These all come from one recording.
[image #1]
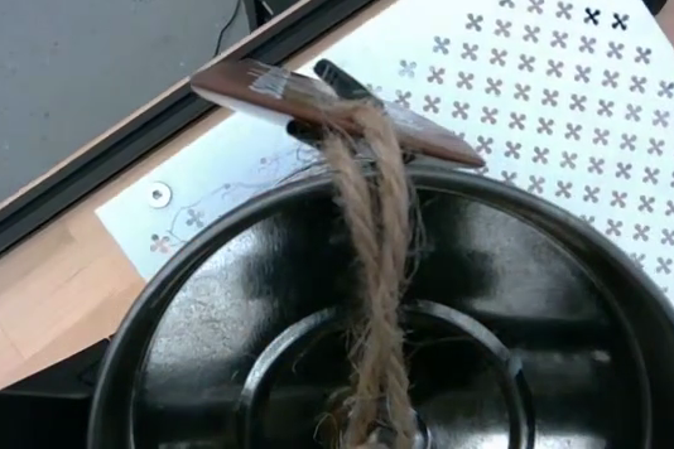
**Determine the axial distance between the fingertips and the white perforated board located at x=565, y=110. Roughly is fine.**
Measured along the approach axis, the fingertips are short of the white perforated board located at x=565, y=110 by 6 centimeters.

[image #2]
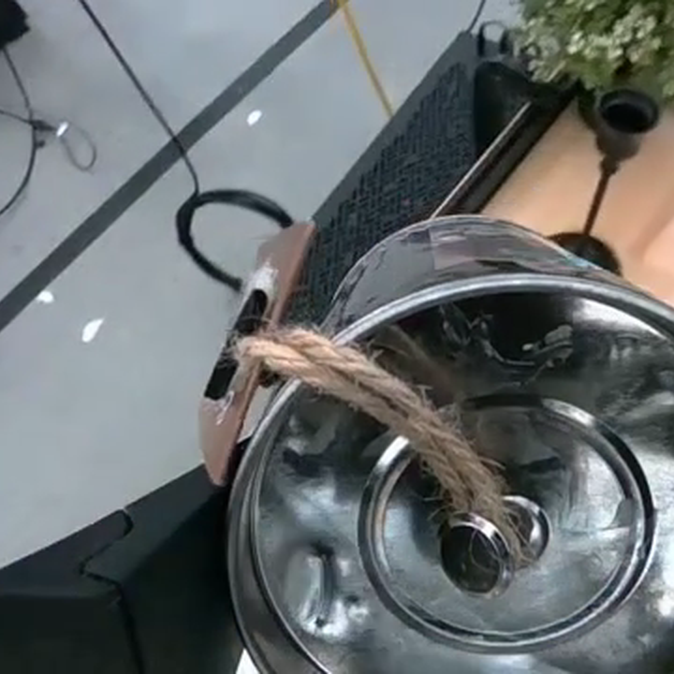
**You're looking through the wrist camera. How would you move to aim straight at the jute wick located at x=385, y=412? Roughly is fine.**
To face the jute wick located at x=385, y=412 head-on, the hand should translate 2 centimeters to the left and 2 centimeters up.

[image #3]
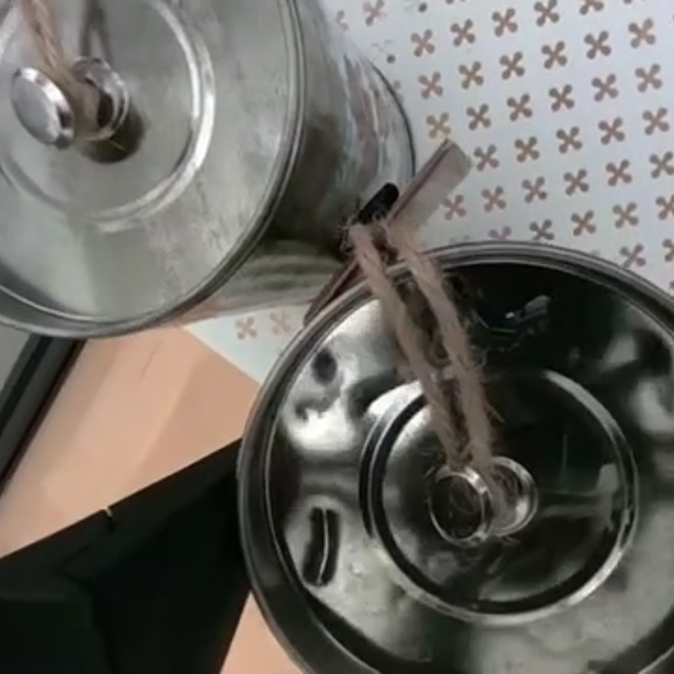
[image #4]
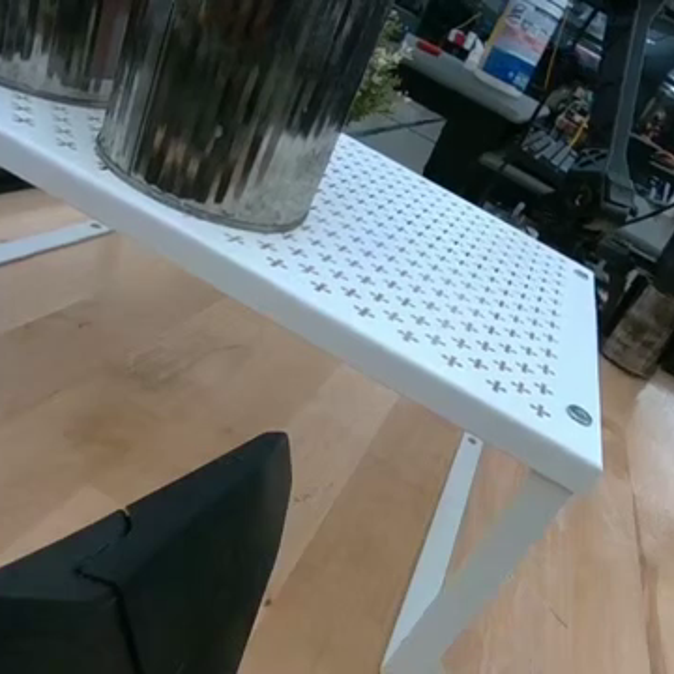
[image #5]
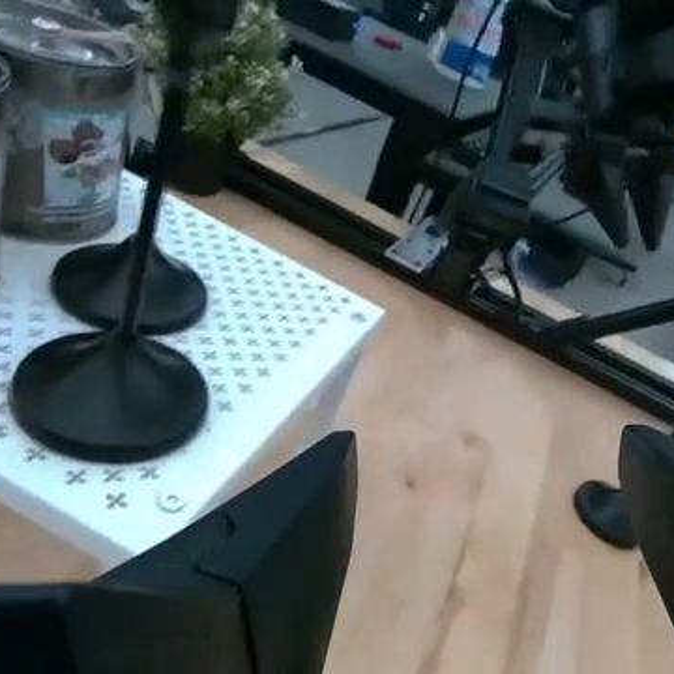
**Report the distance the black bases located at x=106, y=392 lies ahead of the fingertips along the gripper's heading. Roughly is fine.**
Along the tool axis, the black bases located at x=106, y=392 sits beyond the tool tip by 10 centimeters.

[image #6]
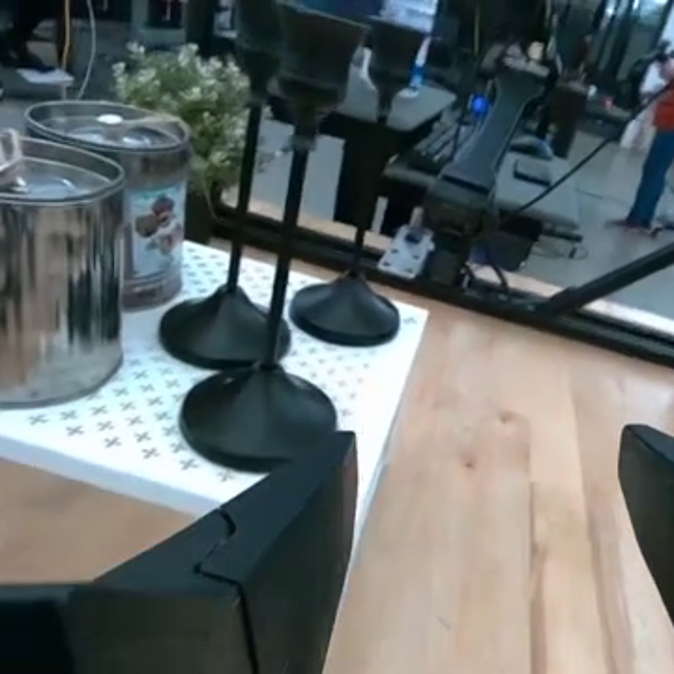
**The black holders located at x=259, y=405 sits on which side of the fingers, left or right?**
The black holders located at x=259, y=405 lies to the gripper's left.

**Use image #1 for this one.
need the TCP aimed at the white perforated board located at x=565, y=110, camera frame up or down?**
For pointing at the white perforated board located at x=565, y=110, the required shift in the wrist image is up.

